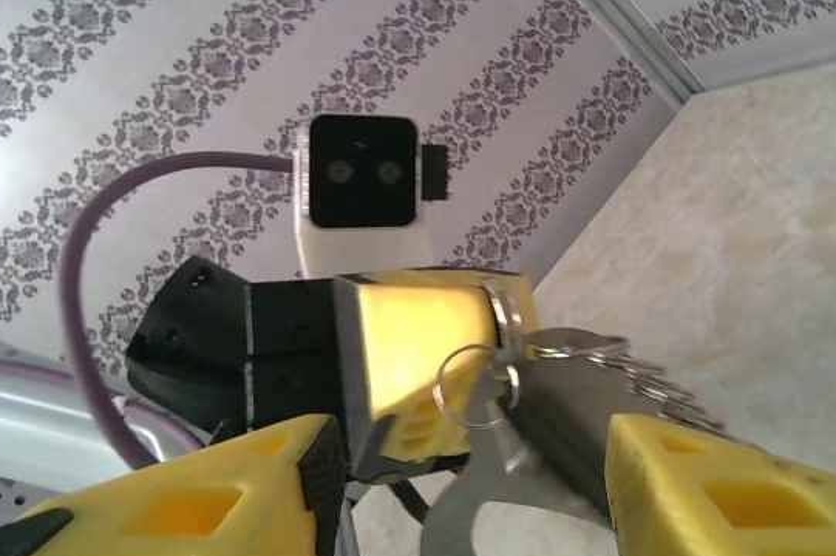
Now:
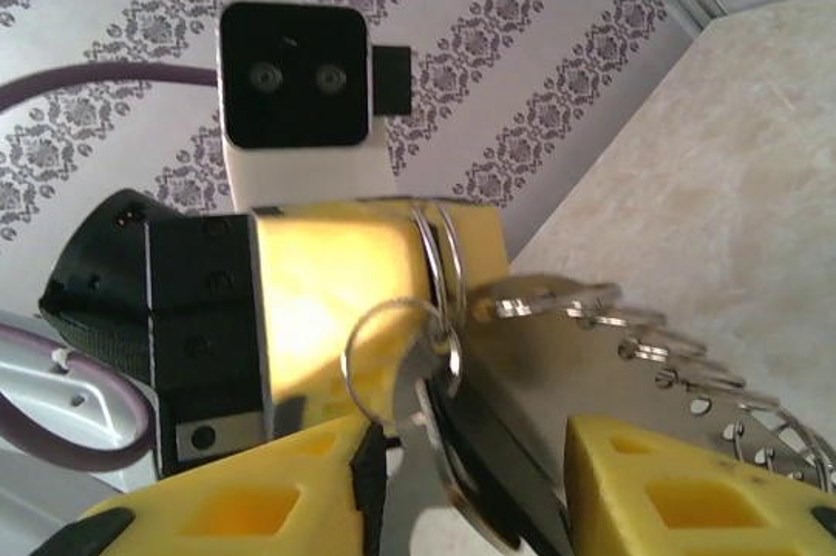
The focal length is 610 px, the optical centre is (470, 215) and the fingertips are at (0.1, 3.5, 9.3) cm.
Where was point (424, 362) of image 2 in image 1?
[490, 387]
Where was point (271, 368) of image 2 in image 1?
[372, 395]
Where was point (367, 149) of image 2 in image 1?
[412, 227]
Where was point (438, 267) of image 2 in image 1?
[504, 322]
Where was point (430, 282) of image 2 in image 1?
[496, 332]
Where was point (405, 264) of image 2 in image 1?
[476, 320]
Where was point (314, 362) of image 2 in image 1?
[407, 389]
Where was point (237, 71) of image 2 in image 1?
[318, 168]
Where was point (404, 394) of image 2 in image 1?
[475, 410]
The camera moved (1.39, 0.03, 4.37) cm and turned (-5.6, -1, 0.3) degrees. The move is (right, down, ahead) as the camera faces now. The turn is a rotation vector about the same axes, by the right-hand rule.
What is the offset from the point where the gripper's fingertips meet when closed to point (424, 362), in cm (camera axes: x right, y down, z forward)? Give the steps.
Same point in image 1: (490, 387)
Lens distortion: small
With the camera's turn undone = (490, 387) rotated by (5.6, 1, -0.3) degrees = (501, 324)
Shift in x = 501 - 424 = 77 px
Pixels from centre = 501 - 470 = 31 px
Depth = (focal length * move right - pixels from centre * move ahead) / shift = (610 * 1.39 - 31 * 4.37) / 77 = (847.9 - 135.47) / 77 = 712.43 / 77 = 9.3 cm
Right of the camera = (x - centre x) * depth / focal length = (424 - 470) * 9.3 / 610 = -0.7 cm
Down from the camera = (y - centre y) * depth / focal length = (362 - 215) * 9.3 / 610 = 2.2 cm
From the fingertips = (right, down, depth) - fingertips = (-0.7, 2.2, 9.3) - (0.1, 3.5, 9.3) = (-0.8, -1.3, 0.0) cm
Between the fingers? maybe
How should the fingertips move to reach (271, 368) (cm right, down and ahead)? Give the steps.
Same point in image 1: (372, 395)
Lens distortion: small
With the camera's turn undone = (372, 395) rotated by (5.6, 1, -0.3) degrees = (386, 332)
Shift in x = 386 - 271 = 115 px
Pixels from centre = 386 - 470 = -84 px
Depth = (focal length * move right - pixels from centre * move ahead) / shift = (610 * 1.39 - (-84) * 4.37) / 115 = (847.9 - (-367.08)) / 115 = 1214.98 / 115 = 10.6 cm
Right of the camera = (x - centre x) * depth / focal length = (271 - 470) * 10.6 / 610 = -3.5 cm
Down from the camera = (y - centre y) * depth / focal length = (368 - 215) * 10.6 / 610 = 2.7 cm
From the fingertips = (right, down, depth) - fingertips = (-3.5, 2.7, 10.6) - (0.1, 3.5, 9.3) = (-3.6, -0.8, 1.3) cm
Between the fingers? no
